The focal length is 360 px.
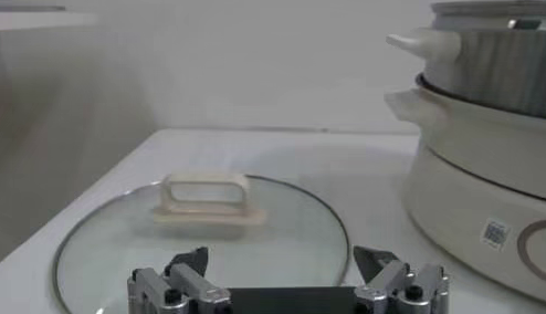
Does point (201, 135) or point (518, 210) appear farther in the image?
point (201, 135)

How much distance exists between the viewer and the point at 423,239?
1.222 feet

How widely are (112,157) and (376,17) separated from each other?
1.881 ft

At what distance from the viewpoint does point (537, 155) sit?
0.850 feet

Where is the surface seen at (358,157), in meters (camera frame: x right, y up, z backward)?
(0.135, -0.001, -0.580)

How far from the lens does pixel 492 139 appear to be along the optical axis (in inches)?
11.11

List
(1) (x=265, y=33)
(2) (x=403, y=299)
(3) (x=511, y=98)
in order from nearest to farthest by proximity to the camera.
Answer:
(2) (x=403, y=299) < (3) (x=511, y=98) < (1) (x=265, y=33)

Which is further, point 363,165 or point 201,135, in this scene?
point 201,135

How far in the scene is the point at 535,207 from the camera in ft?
0.87

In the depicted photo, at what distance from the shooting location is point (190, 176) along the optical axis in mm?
343

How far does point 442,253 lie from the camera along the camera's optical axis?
351mm

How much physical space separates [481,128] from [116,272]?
1.072 ft

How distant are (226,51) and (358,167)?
313 millimetres

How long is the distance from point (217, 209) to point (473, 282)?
238 millimetres

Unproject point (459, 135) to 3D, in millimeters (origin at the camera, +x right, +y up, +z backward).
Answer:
(156, 18, -308)

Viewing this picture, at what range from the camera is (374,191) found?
47.0 cm

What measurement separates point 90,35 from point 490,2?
63.6cm

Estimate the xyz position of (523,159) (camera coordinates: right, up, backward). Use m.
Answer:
(0.182, -0.002, -0.267)

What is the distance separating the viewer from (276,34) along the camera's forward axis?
25.05 inches

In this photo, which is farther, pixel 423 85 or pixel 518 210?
pixel 423 85

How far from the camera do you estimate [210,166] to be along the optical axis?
0.54 m

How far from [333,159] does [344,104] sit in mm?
149

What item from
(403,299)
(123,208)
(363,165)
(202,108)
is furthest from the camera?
(202,108)
